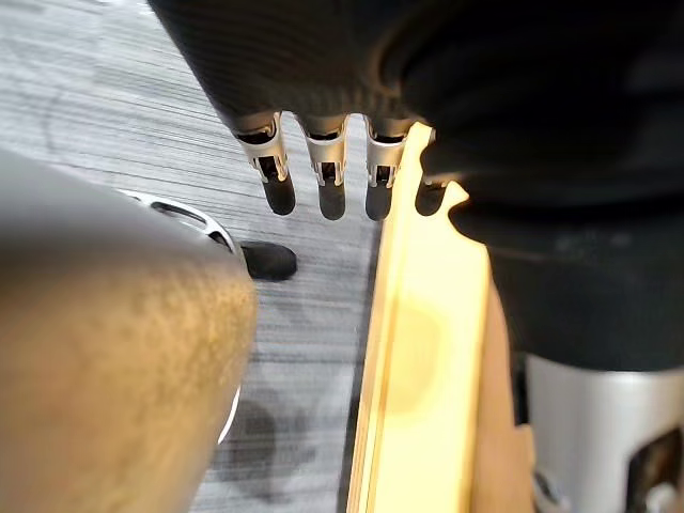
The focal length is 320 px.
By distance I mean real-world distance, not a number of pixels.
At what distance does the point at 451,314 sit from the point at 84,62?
25.98 inches

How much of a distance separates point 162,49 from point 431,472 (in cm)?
74.7

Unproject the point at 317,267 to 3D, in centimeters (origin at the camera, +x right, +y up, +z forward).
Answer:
(-6.2, -0.3, 58.1)

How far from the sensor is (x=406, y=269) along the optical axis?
418 millimetres

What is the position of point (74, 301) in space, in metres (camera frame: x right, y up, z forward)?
(-0.056, -0.007, 0.065)

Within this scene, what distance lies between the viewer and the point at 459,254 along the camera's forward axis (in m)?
0.437

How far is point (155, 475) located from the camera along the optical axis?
3.09 inches

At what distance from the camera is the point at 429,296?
42.3cm

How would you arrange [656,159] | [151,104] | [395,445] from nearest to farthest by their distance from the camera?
[656,159] < [395,445] < [151,104]

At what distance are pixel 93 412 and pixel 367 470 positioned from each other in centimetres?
42.2

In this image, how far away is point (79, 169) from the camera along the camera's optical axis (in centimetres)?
48.7

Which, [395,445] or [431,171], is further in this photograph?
[395,445]

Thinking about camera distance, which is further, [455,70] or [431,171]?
[431,171]

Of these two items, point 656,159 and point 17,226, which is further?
point 17,226

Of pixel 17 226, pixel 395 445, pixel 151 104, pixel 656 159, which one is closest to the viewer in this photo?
pixel 656 159

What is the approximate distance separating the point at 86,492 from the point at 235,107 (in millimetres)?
92

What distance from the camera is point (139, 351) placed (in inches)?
2.93

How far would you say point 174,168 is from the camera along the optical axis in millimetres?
521

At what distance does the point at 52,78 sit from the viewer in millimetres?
477

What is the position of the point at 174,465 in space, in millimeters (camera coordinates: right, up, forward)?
(-46, -52, 85)

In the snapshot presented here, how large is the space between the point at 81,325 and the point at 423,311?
38.8 centimetres

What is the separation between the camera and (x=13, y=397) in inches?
2.04

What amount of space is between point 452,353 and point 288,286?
0.292 m
